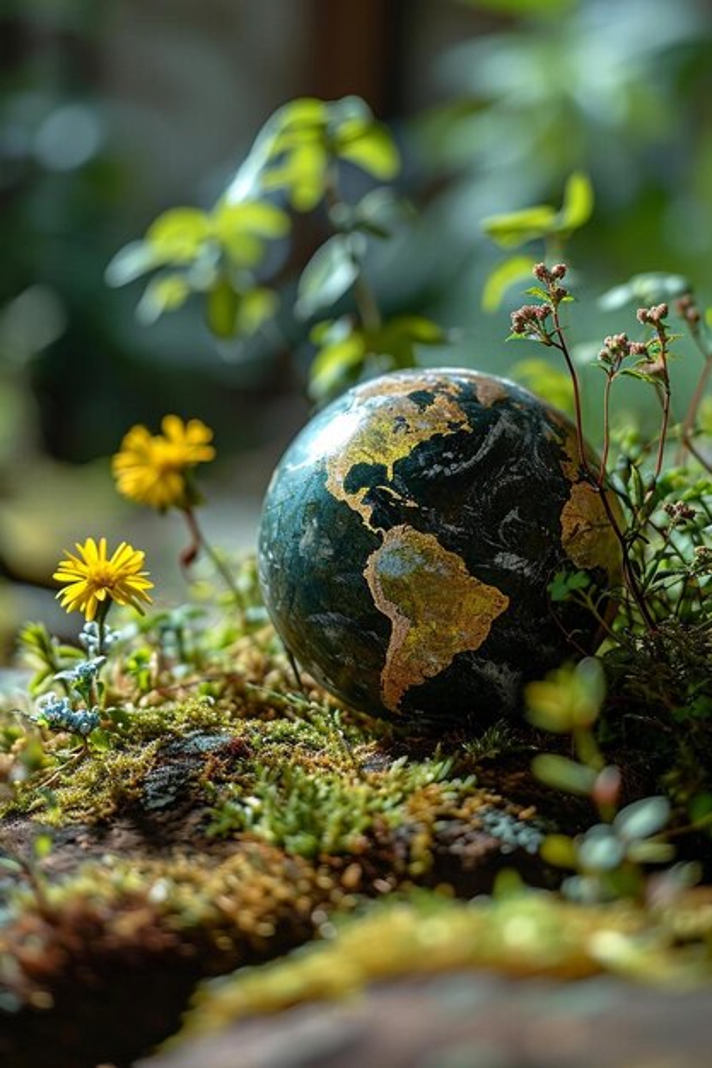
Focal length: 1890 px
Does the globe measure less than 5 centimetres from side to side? no
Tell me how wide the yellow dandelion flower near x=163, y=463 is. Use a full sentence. From the image, the width of the yellow dandelion flower near x=163, y=463 is estimated at 2.5 centimetres.
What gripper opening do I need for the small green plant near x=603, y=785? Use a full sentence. The small green plant near x=603, y=785 has a width of 3.0 centimetres.
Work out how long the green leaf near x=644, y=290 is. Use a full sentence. The estimate for the length of the green leaf near x=644, y=290 is 2.3 centimetres.
